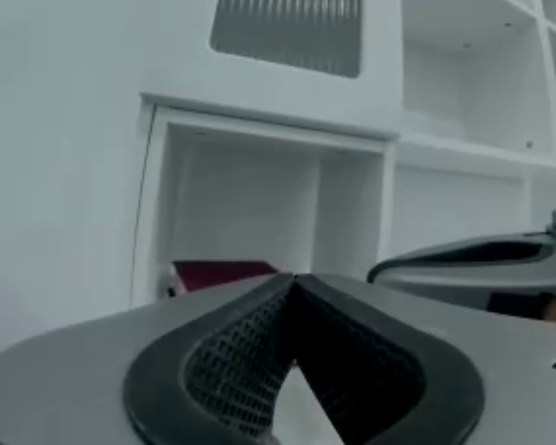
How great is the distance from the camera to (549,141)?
16.90 inches

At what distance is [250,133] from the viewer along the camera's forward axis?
297 millimetres

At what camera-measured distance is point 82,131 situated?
0.466m

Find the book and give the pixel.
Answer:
[227, 272]

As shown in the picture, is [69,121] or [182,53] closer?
[182,53]

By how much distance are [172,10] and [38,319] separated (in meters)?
0.611

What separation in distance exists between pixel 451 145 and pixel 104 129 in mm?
562

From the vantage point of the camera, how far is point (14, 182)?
459mm

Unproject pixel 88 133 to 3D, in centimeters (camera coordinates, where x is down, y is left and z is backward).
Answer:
(-14.2, 34.6, -46.7)

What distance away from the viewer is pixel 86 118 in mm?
462

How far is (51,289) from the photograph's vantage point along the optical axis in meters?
0.505

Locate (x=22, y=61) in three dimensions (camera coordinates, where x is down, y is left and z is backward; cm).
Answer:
(-27.2, 50.5, -40.7)

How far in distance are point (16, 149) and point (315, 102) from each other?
562 mm

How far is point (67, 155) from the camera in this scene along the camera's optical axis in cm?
47.0

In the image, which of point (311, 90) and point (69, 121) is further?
point (69, 121)

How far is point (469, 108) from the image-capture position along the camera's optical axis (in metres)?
0.613

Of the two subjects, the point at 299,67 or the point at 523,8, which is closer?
the point at 299,67

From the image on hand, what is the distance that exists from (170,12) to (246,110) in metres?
0.135
